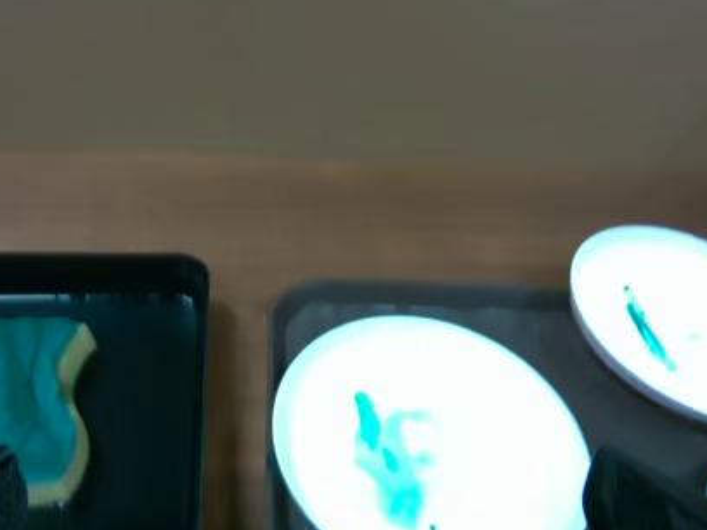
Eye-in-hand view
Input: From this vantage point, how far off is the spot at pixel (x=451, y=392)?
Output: 14.8 in.
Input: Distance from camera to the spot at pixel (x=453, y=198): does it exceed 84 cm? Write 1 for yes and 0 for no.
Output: 0
